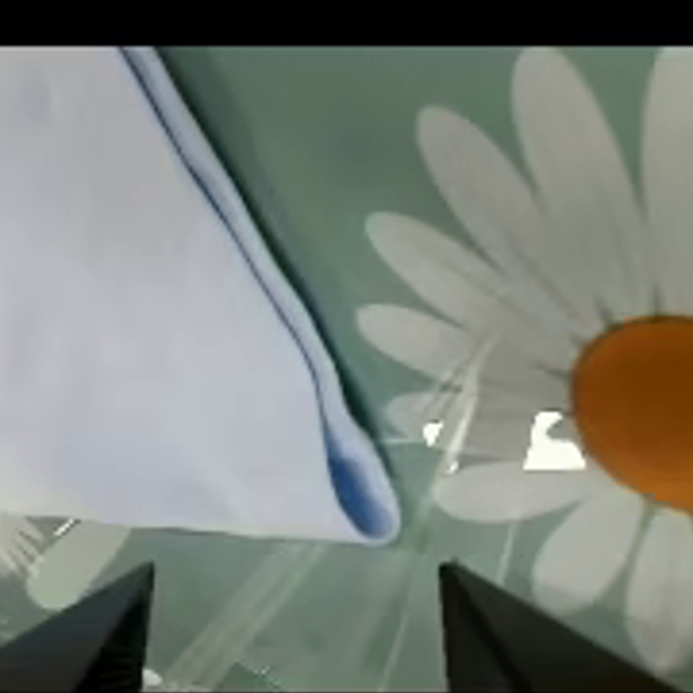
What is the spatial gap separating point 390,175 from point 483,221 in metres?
0.019

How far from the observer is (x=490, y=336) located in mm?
176

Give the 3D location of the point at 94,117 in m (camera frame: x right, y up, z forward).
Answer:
(-0.056, 0.051, 0.198)

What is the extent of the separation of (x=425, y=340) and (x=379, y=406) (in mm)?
27

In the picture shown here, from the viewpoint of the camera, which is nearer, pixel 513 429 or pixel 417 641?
pixel 513 429

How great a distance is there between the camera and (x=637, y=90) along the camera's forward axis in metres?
0.134

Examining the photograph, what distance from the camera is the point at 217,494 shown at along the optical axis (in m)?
0.265

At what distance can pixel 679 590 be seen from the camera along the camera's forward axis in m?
0.187

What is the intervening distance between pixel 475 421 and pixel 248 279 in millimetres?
60

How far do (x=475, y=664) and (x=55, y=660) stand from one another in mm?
80

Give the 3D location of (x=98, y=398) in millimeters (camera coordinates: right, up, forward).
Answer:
(-77, -16, 269)

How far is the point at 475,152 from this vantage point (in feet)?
0.506

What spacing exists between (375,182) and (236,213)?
0.117 feet

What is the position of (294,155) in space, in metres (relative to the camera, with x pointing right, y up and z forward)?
(-0.010, 0.037, 0.176)

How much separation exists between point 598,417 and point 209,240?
3.64 inches

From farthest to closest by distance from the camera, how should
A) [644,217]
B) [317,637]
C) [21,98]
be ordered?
[317,637] → [21,98] → [644,217]

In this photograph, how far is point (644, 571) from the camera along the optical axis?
0.189m

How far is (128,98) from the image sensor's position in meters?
0.188

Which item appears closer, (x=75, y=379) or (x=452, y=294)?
(x=452, y=294)

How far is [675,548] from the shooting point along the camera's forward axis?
0.181 metres

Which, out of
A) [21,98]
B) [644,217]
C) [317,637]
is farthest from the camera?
[317,637]

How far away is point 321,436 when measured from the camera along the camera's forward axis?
0.220 metres

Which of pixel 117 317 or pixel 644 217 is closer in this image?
pixel 644 217
